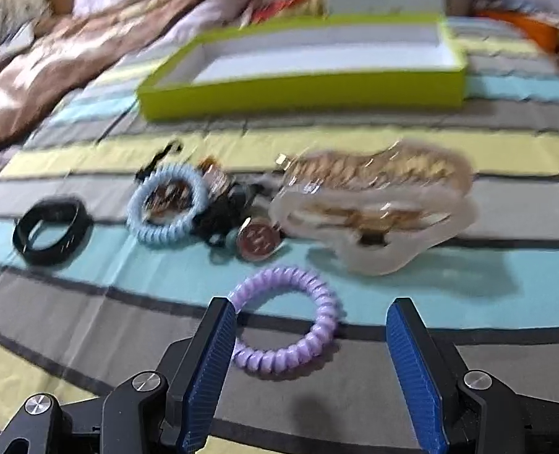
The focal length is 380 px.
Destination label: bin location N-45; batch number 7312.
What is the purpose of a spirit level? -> A spirit level is used to check whether a surface is horizontal or vertical.
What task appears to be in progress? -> Picking up a hair tie
Could you figure out which of the spot at pixel (255, 269) and the spot at pixel (298, 358) is farther away? Answer in a sentence. -> The spot at pixel (255, 269), it's more distant.
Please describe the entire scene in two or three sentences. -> A gripper with two blue-padded fingers is positioned over a striped fabric surface in grey, yellow, light blue and black. A purple spiral hair tie lies between the fingers, with a light blue spiral hair tie, a black band, a translucent hair claw and other small accessories beyond it. A shallow open container with a yellow-green rim and a white interior stands farther back.
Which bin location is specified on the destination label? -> The specified bin location is N-45.
Check whether the distance from the camera to the lilac coil located at (284, 330) is below 34 cm. Reply YES or NO. -> YES
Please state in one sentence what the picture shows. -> The picture shows a two-fingered gripper above a striped cloth on which several hair accessories and an open green-and-white container are placed.
